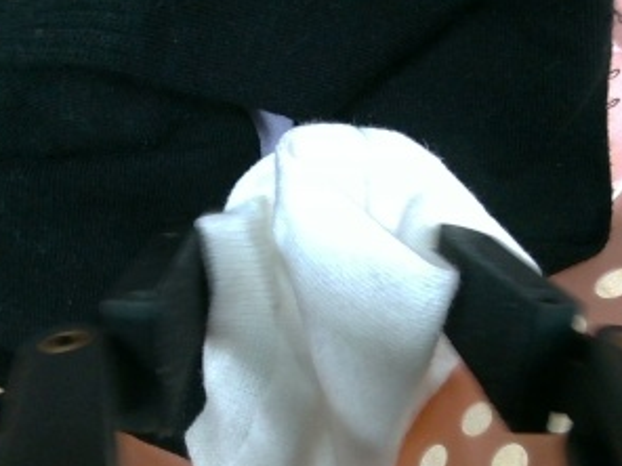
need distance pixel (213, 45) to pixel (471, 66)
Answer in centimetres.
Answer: 6.1cm
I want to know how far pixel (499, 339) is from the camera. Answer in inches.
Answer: 2.9in
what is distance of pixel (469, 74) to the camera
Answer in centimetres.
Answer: 11.1cm
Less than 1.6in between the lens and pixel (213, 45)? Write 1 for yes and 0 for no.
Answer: 0
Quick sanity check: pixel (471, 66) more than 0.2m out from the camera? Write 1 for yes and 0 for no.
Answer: 0
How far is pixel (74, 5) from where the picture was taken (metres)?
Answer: 0.085m
